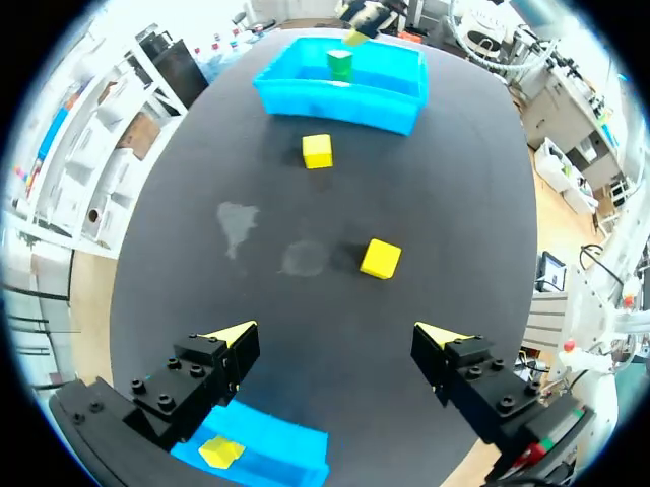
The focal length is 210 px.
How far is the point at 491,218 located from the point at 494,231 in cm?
1.9

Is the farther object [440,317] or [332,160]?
[332,160]

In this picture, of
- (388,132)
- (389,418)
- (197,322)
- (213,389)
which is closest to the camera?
(213,389)

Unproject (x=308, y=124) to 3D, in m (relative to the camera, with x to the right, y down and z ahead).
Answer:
(-0.039, -0.179, 0.271)

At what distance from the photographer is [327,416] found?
19.5cm

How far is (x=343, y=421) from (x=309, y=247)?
0.710 ft

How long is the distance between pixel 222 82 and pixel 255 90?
12.1cm

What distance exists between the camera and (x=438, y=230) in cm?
23.4

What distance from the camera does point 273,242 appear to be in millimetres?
237

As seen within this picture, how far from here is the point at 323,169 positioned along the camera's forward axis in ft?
0.832

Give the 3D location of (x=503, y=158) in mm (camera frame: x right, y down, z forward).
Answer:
(286, -152, 256)

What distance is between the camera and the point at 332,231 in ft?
0.779

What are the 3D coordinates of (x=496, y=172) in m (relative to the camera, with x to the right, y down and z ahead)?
(0.253, -0.118, 0.250)

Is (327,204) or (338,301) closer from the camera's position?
(338,301)

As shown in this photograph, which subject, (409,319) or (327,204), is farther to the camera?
(327,204)

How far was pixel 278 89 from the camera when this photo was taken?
220 mm

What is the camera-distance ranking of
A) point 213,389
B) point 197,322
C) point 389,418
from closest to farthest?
point 213,389 < point 389,418 < point 197,322

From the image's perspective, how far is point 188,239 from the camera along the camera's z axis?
242 millimetres

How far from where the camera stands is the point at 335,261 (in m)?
0.231

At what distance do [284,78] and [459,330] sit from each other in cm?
44.1

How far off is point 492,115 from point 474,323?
0.393 meters

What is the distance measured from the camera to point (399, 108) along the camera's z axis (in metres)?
0.211

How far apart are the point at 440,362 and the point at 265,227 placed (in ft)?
0.730
